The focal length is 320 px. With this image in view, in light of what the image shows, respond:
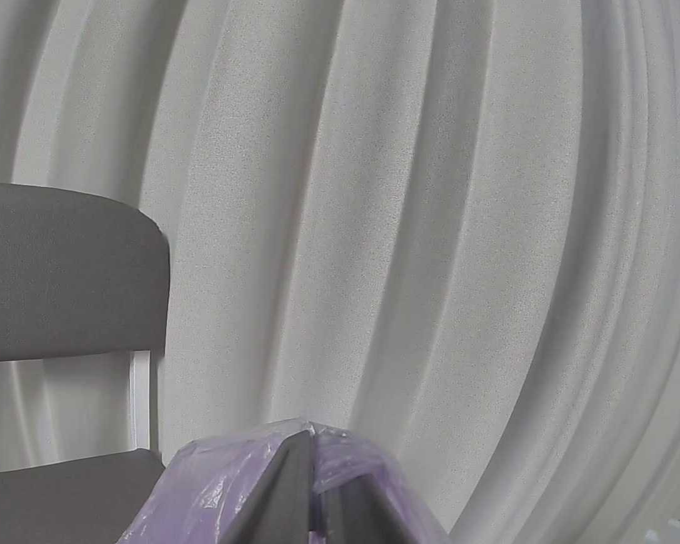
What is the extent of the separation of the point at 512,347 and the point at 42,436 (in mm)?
716

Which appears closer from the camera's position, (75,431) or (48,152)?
(48,152)

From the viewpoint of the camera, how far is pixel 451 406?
0.42m

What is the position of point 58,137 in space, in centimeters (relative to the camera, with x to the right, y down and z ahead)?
(-34.0, -16.7, 28.9)

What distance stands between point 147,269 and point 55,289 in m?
0.12

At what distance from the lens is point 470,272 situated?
412mm

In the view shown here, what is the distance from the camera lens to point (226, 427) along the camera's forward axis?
1.393ft

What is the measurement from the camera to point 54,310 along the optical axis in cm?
29.9

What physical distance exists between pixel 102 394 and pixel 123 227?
0.883 feet

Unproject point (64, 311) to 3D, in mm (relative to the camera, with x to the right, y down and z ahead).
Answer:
(-332, 49, 309)

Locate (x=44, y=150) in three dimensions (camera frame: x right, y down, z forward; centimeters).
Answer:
(-36.3, -15.3, 28.8)

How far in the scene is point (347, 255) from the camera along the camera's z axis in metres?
0.36

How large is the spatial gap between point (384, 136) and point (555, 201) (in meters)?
0.22

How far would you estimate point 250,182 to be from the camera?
0.36 m

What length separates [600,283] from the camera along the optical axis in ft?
1.23

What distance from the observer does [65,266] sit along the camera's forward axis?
1.001 feet

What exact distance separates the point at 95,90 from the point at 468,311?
563 millimetres

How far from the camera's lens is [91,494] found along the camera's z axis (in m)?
0.30

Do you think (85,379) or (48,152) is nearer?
(48,152)

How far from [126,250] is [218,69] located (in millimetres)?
251
